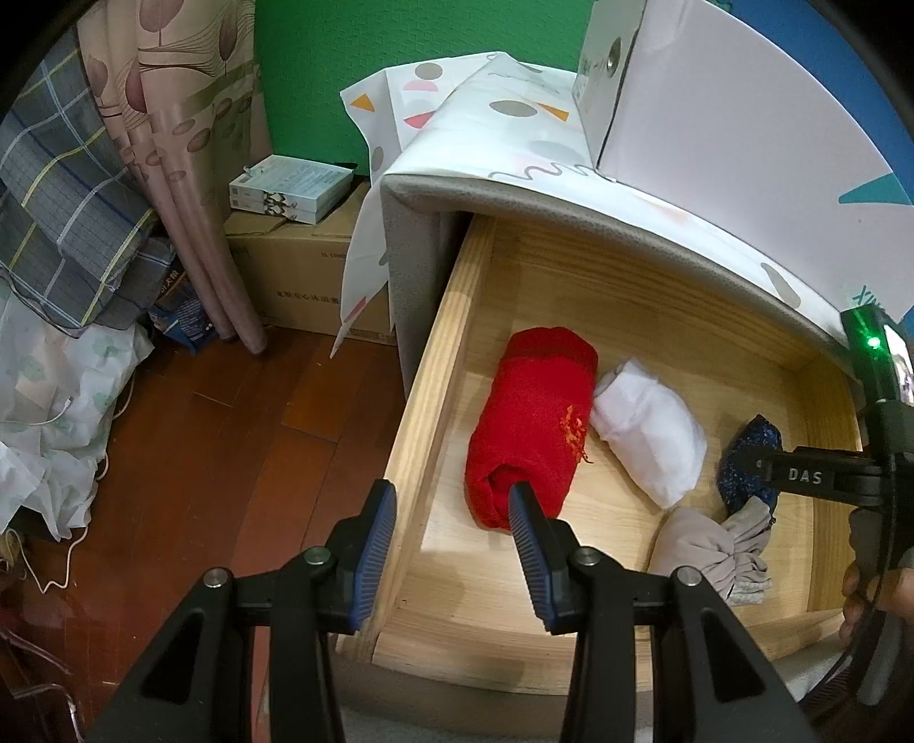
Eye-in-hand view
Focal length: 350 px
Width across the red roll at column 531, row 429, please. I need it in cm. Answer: 6.0 cm
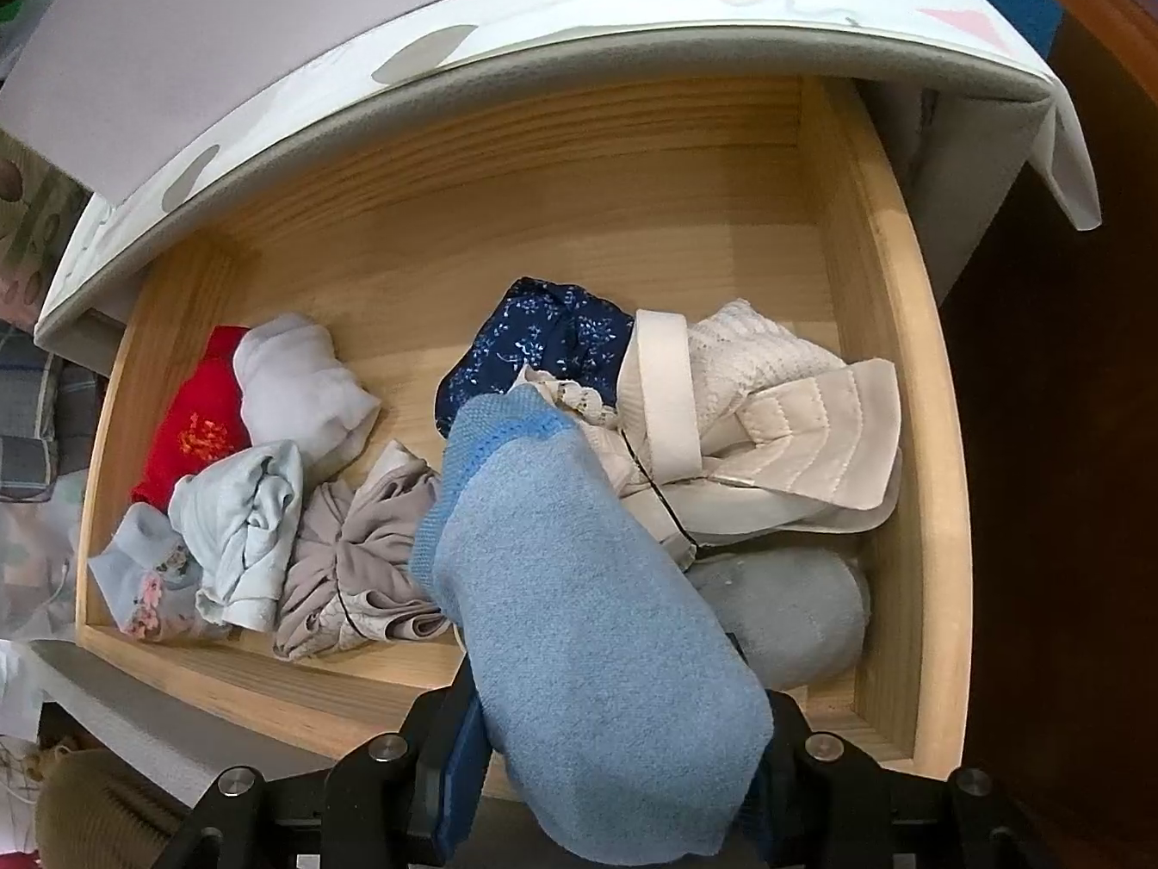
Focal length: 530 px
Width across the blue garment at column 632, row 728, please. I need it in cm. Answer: 4.6 cm
